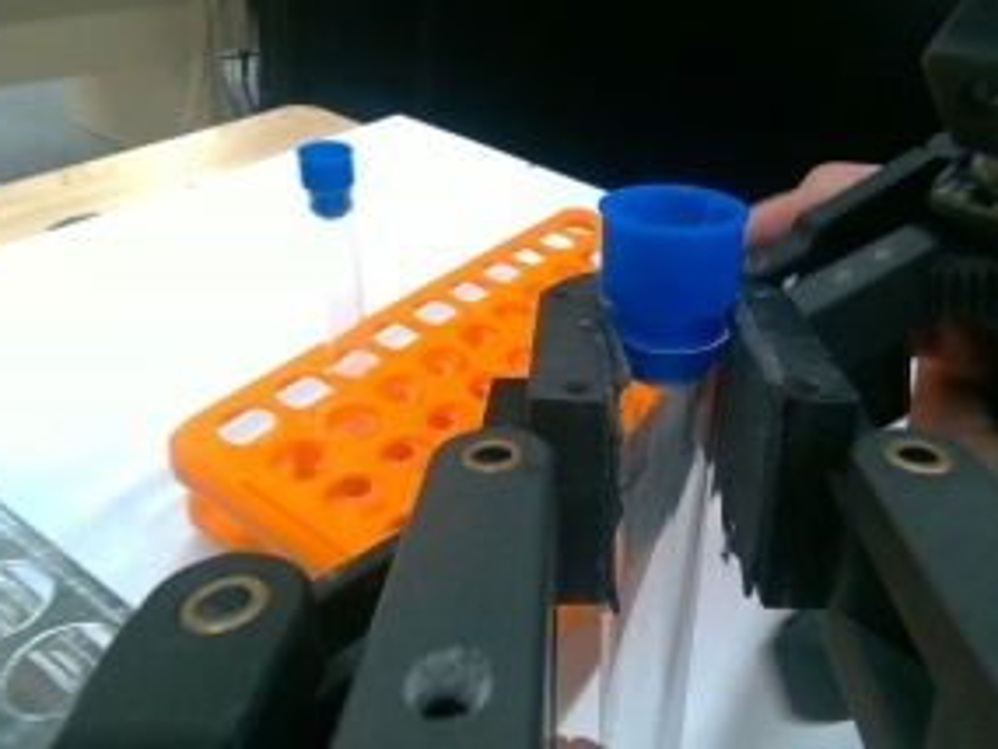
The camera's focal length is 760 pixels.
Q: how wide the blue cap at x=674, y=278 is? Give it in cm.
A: 1.7 centimetres
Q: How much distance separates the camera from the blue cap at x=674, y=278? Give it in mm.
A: Somewhere near 90 millimetres.
